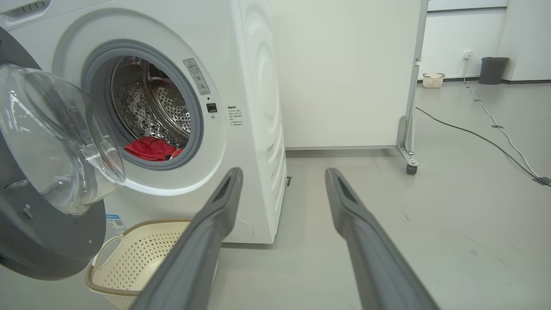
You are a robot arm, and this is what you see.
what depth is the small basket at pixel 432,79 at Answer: 2400 millimetres
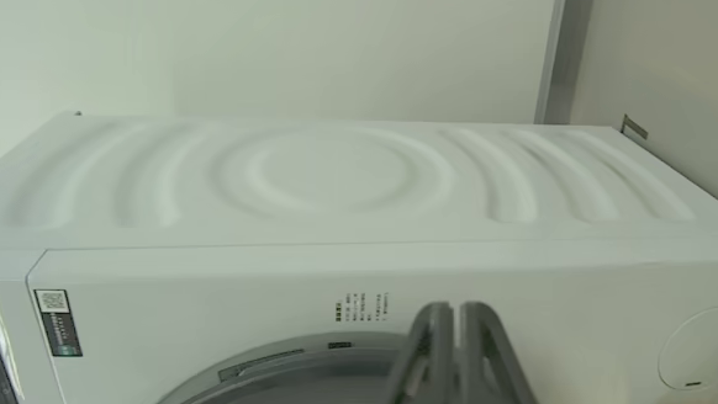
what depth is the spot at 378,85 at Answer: 1035 millimetres
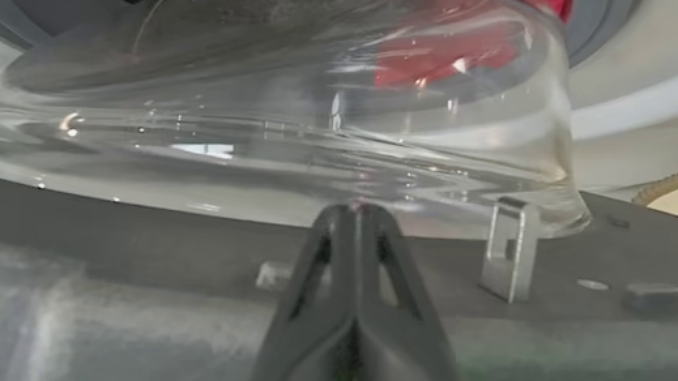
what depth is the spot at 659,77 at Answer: 300 millimetres
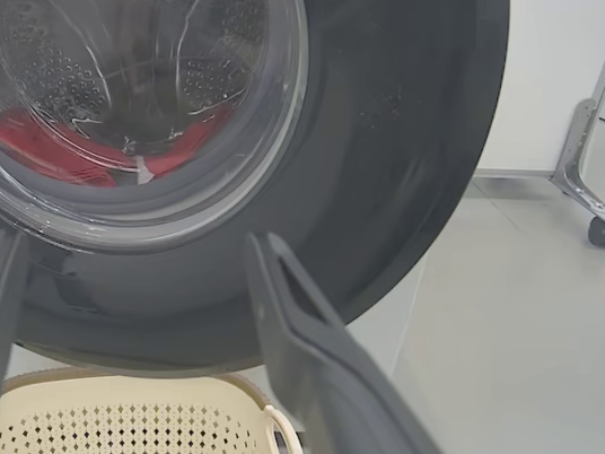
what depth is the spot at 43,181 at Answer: 432 millimetres
